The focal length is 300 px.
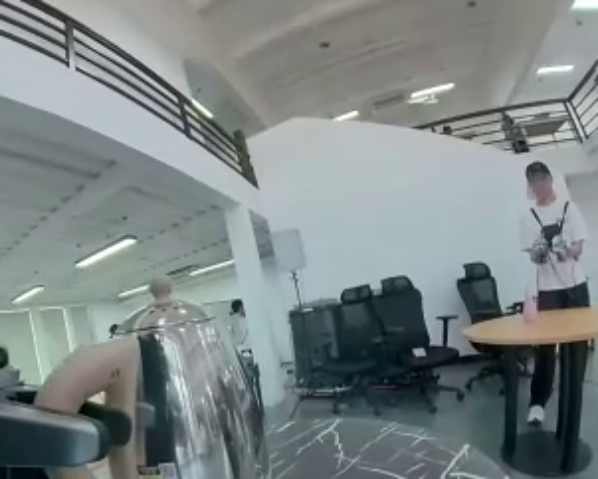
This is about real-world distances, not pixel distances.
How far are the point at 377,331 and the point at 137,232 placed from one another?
133.09 inches

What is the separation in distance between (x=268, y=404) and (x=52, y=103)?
3245mm

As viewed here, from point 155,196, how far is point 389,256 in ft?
9.532

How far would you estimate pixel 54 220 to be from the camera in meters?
2.669

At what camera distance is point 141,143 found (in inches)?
85.99

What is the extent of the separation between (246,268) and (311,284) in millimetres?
1091

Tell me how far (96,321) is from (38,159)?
3863 mm

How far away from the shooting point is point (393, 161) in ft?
13.729

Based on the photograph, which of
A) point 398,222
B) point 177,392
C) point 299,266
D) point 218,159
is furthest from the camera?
point 398,222

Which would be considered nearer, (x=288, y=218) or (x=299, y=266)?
(x=299, y=266)

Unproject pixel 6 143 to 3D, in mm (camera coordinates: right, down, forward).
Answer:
(-2030, -924, 1615)

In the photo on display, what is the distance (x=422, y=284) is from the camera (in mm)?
3781

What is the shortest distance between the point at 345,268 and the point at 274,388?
184.0 centimetres

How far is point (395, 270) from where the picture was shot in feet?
12.852

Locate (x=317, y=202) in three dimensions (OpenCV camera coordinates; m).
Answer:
(0.258, -0.496, 4.378)

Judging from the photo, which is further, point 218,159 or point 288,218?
point 288,218

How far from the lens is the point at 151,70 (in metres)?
2.972

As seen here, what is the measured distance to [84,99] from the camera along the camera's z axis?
5.711 feet

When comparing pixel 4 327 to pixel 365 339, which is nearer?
pixel 365 339

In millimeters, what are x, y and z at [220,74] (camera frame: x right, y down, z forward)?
(-1140, -2910, 5129)

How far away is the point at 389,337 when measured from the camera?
2689 millimetres

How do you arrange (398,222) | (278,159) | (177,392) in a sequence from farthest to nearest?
(278,159)
(398,222)
(177,392)

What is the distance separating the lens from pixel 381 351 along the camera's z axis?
2.701 metres
